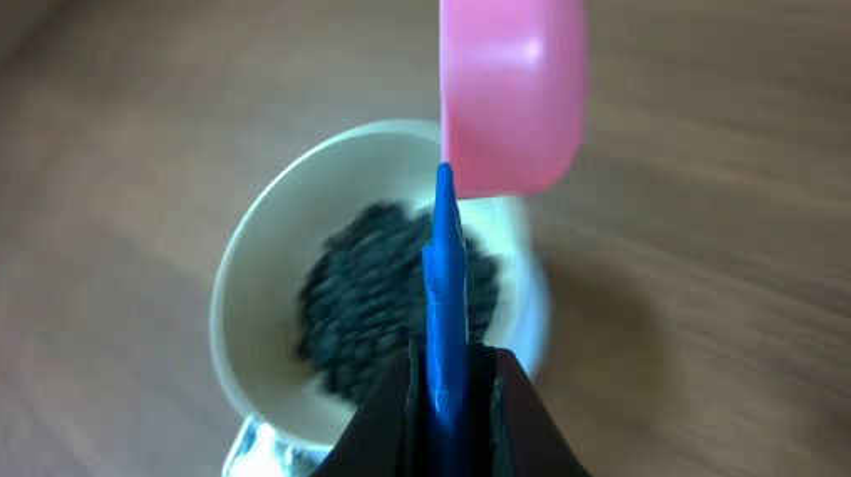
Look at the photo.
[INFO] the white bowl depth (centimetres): 30.2
